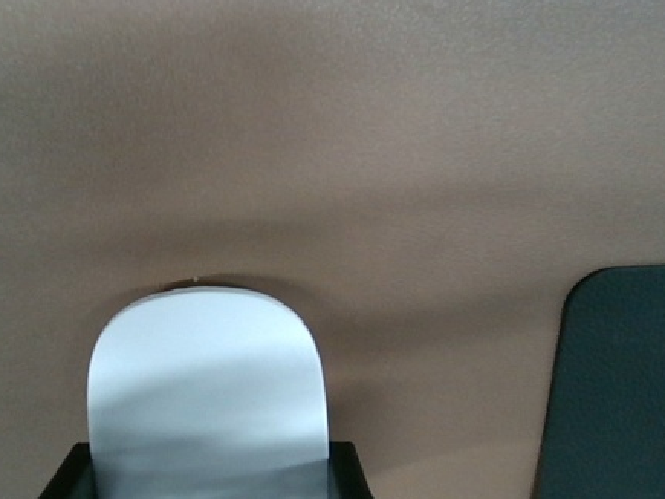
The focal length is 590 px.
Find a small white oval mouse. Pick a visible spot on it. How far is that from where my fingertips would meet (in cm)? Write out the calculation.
Where the fingertips would meet: at (215, 469), depth ~ 16.4 cm
Small white oval mouse: at (208, 429), depth ~ 14.6 cm
Forward = object depth - fingertip depth = 14.6 - 16.4 = -1.8 cm
Right of the fingertips ~ 0.0 cm
Down from the fingertips ~ -1.7 cm
Total distance = sqrt(forward**2 + right**2 + down**2) = sqrt((-1.8)**2 + 0.0**2 + (-1.7)**2) = 2.5 cm
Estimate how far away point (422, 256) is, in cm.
14.7
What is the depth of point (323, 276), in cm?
14.8
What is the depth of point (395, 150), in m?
0.138
